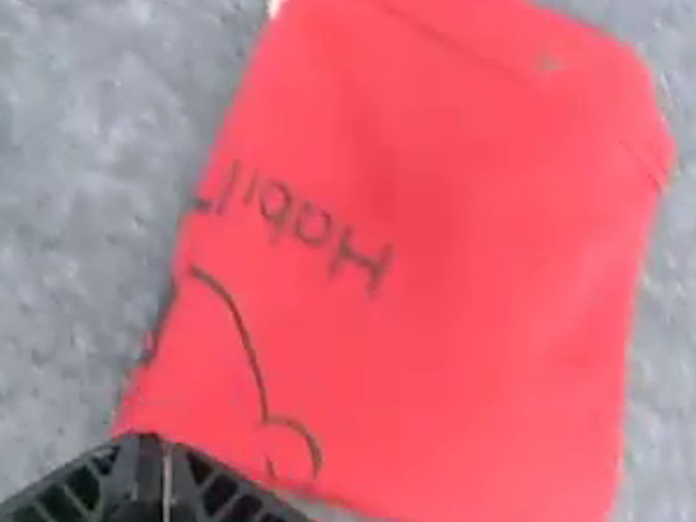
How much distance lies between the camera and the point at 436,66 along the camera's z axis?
0.321 metres

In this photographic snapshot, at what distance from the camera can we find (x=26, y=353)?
0.295 metres

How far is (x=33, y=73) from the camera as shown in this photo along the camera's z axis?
0.303m

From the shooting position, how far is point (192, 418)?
0.963 ft

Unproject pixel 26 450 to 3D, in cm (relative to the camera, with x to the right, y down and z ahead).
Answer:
(-9.2, 5.4, 29.2)

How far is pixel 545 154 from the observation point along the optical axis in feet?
1.100

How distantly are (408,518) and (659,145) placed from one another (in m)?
0.149

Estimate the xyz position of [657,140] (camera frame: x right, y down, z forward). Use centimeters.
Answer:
(10.0, -3.9, 35.8)

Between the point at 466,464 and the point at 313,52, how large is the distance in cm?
13.0

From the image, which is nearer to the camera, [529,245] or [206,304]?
[206,304]

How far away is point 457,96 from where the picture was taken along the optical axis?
1.066ft

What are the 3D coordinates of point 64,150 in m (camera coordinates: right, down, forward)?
(-0.084, -0.033, 0.304)

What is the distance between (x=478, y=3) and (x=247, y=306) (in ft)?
0.376

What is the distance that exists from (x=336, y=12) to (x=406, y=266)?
0.258 feet

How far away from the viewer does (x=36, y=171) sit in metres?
0.301

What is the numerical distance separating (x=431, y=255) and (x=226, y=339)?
71 mm

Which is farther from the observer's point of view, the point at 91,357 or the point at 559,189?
the point at 559,189

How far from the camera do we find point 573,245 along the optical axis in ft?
1.114

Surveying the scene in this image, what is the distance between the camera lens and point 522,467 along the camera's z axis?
0.322 m
